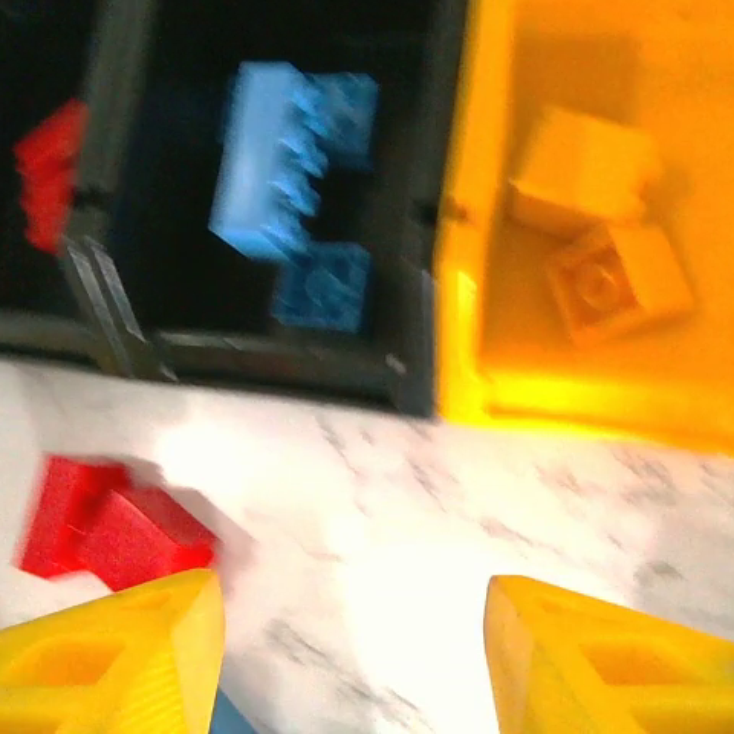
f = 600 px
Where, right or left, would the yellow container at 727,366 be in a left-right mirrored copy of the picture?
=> Left
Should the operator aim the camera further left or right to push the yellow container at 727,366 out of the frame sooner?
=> Left
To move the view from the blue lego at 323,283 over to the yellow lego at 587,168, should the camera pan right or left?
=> Right
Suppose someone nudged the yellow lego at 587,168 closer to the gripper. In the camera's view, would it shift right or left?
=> Left
